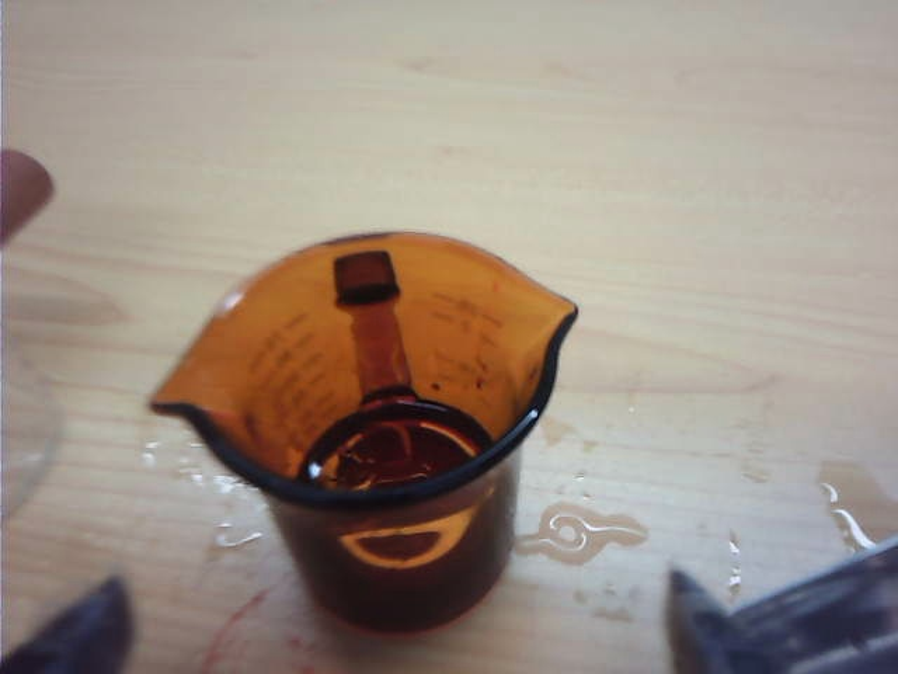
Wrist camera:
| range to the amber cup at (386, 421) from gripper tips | 6 centimeters |
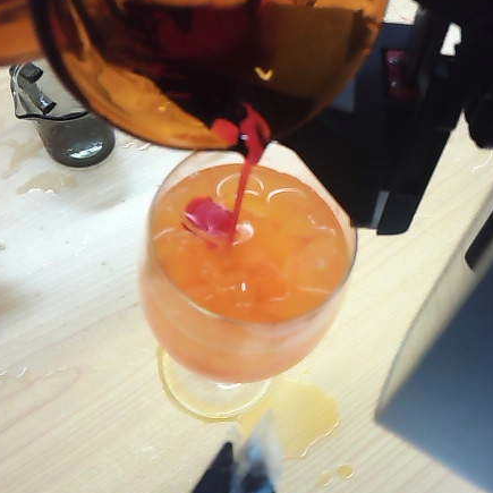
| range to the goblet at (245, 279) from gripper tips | 7 centimeters |
